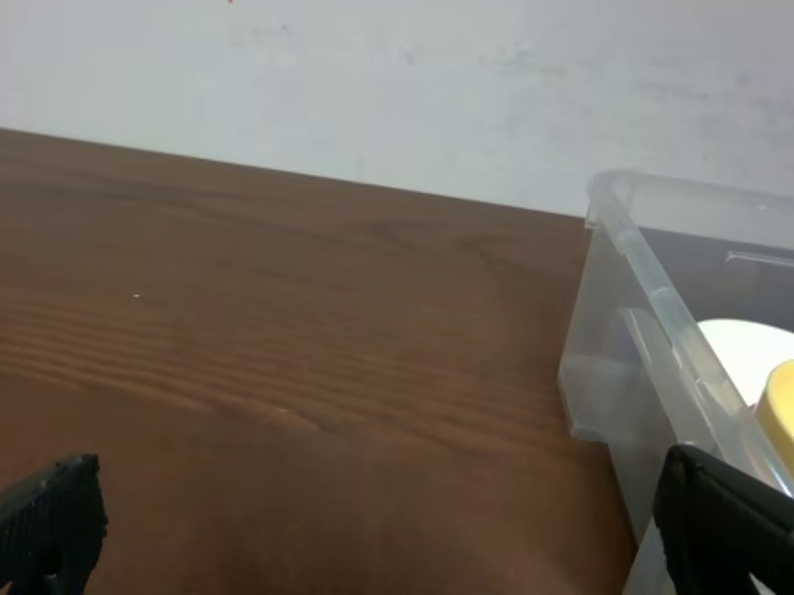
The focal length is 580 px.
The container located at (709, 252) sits 345 millimetres from the gripper's fingertips.
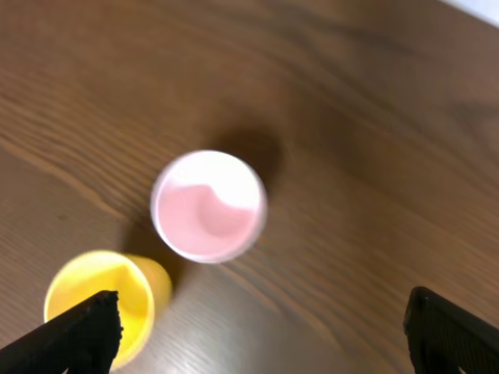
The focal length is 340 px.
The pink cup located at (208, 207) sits 189 millimetres from the gripper's fingertips.
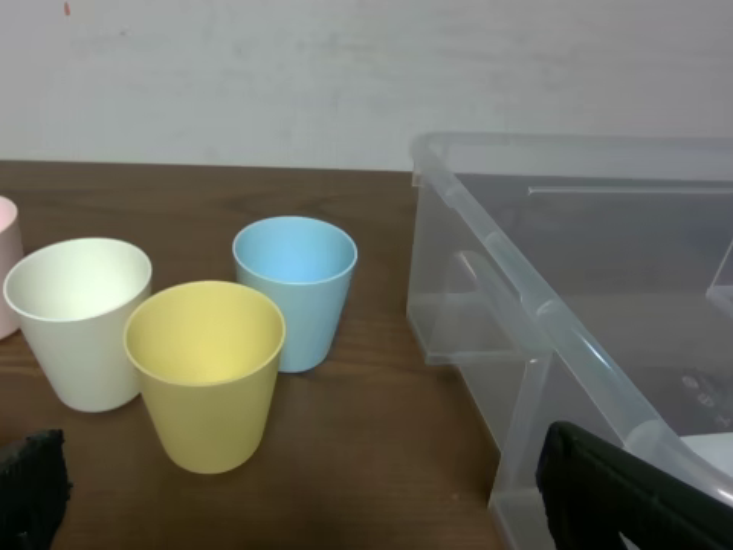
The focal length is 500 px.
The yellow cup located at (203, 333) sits 191 millimetres from the gripper's fingertips.
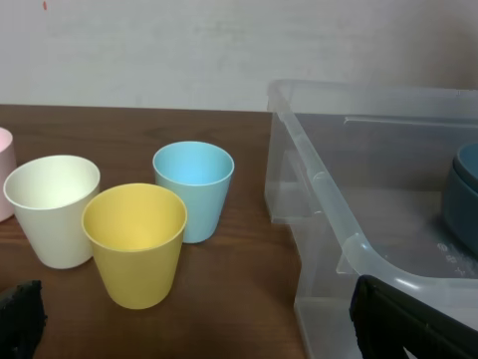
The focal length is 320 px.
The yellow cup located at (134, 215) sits 190 millimetres from the gripper's fingertips.
